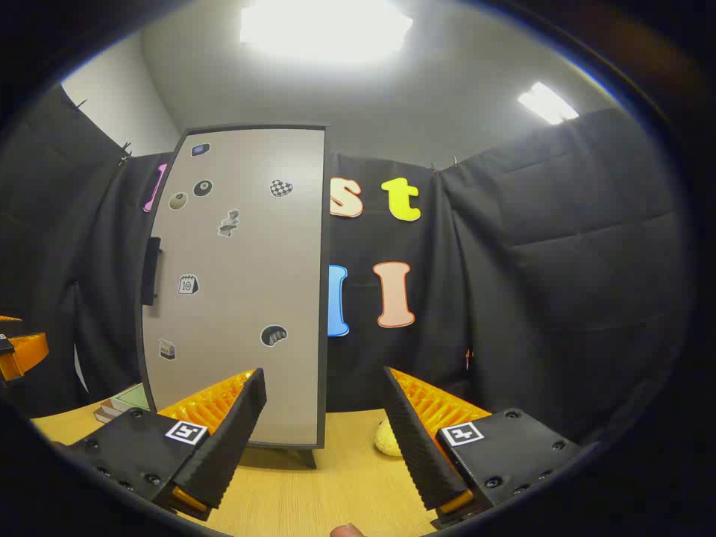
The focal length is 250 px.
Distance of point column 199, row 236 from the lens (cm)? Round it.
37 cm

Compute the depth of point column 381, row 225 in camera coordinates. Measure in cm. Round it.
108 cm

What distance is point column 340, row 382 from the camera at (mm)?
998 mm

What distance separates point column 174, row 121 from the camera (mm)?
1483 mm

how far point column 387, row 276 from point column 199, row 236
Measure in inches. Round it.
31 in

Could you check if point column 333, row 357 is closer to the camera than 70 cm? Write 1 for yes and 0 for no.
0

